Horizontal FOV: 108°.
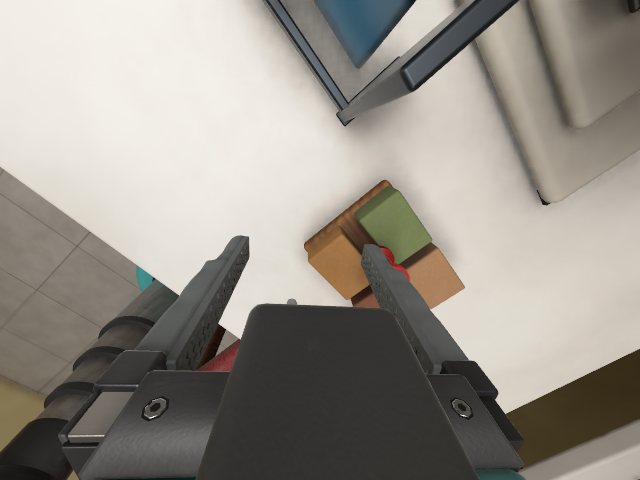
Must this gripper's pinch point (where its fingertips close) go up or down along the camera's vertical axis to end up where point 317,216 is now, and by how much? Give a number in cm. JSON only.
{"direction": "up", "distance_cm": 4.4}

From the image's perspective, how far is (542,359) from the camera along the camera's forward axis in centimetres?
52.8

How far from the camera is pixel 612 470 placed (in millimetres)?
775

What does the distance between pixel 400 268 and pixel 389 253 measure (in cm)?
4.9

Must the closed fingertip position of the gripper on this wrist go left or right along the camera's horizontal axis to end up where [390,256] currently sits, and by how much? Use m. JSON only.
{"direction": "right", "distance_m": 0.105}

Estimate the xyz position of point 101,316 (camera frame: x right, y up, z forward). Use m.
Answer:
(-1.232, -0.431, 1.314)

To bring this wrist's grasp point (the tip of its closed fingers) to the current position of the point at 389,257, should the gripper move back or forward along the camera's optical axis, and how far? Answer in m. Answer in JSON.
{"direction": "forward", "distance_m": 0.148}

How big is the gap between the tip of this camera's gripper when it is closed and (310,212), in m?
0.194

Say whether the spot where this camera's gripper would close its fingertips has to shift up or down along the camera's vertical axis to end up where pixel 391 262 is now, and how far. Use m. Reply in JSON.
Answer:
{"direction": "down", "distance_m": 0.021}

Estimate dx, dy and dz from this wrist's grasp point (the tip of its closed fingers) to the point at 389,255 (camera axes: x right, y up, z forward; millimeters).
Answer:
(104, -13, 148)

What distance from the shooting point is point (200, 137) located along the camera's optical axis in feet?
1.004

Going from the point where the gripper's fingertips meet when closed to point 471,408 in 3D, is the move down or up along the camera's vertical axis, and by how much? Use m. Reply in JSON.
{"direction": "down", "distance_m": 0.032}

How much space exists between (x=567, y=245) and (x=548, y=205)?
0.099 metres

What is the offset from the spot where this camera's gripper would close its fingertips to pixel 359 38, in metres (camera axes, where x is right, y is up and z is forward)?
(0.046, 0.193, 0.047)

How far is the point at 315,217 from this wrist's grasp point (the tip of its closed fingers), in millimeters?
196

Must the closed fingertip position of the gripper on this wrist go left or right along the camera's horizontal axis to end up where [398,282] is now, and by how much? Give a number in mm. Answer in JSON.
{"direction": "right", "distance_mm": 50}

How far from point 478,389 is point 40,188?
50.8 cm

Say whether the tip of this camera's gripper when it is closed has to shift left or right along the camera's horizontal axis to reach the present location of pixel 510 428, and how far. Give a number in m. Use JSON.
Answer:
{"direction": "right", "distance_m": 0.059}

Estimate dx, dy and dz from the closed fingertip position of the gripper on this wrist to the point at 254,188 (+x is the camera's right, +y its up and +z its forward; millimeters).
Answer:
(-85, 82, 168)

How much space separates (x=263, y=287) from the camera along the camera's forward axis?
404mm
